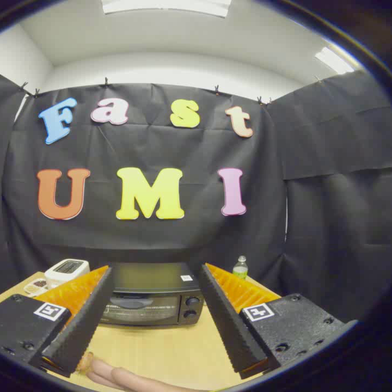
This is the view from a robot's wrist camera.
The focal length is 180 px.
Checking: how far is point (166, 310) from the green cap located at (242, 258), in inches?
13.9
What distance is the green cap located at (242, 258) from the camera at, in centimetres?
60.4
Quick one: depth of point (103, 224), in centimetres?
72.5
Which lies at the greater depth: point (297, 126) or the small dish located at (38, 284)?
point (297, 126)
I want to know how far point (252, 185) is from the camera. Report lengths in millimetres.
1008
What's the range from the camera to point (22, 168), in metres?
0.577
